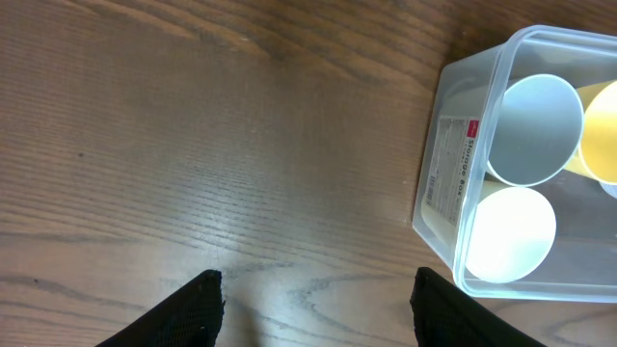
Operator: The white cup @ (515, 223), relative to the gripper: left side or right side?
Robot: right
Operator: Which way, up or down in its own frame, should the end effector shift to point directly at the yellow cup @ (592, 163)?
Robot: down
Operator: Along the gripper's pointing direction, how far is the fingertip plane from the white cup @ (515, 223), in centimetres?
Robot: around 11.8 centimetres
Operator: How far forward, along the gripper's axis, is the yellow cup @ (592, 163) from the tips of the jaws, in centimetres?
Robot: around 13.9 centimetres
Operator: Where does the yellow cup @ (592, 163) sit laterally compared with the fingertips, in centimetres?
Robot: right: 20.8 centimetres
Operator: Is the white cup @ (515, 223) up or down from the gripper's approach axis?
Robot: down
